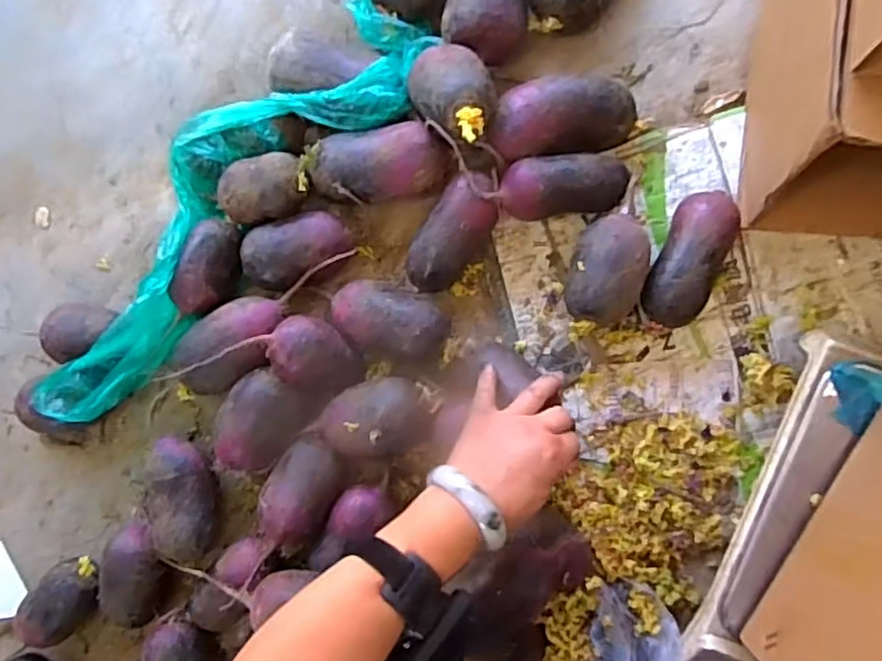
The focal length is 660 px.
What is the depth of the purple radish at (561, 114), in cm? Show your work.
Opposite edges: (487, 133), (637, 114)
Physical size ≈ 13.0 cm
Size in pixels = √((637 − 487)² + (133 − 114)²) = 151 px
Depth = focal length × physical size ÷ size in pixels = 660 × 13.0 ÷ 151 = 56.8 cm
